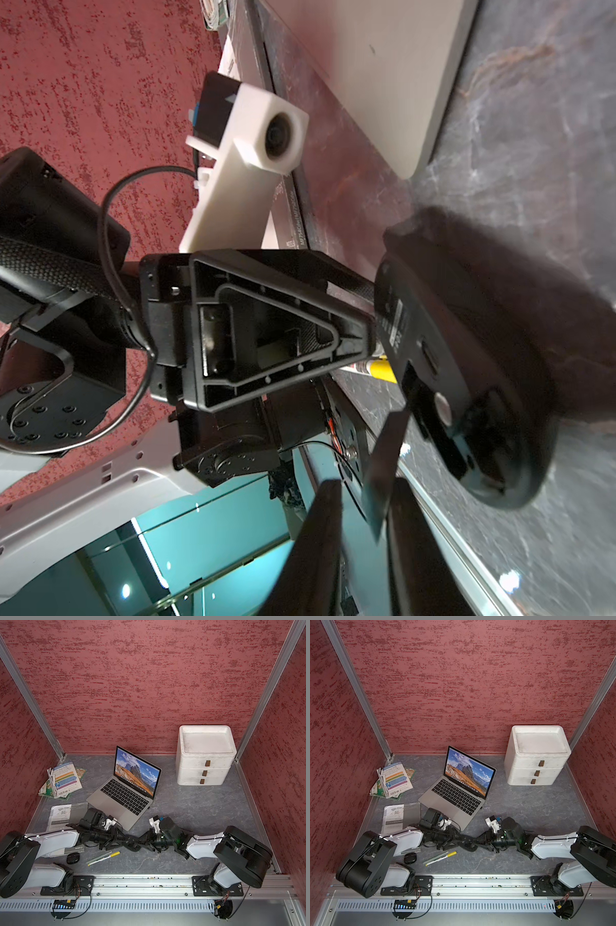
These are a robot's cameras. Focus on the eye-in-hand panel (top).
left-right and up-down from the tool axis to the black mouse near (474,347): Right: 0.03 metres / up: 0.03 metres.
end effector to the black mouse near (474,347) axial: 0.02 metres.
